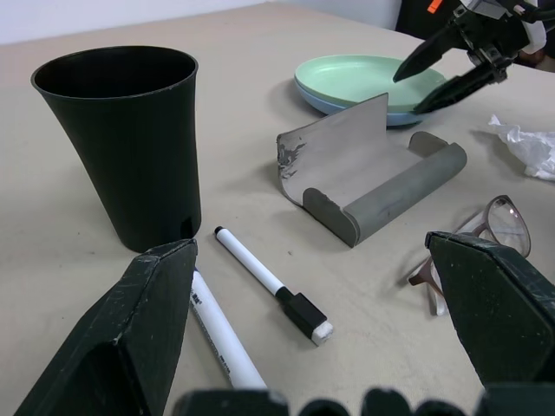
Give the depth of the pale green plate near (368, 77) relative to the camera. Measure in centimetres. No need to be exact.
Roughly 48 centimetres
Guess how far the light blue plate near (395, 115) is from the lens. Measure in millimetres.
Roughly 345 millimetres
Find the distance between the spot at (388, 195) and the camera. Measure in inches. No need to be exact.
Roughly 9 inches
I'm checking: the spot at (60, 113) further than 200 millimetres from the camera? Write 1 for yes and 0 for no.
0
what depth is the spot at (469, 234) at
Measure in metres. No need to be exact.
Roughly 0.24 metres
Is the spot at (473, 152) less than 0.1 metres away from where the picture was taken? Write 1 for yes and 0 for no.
0
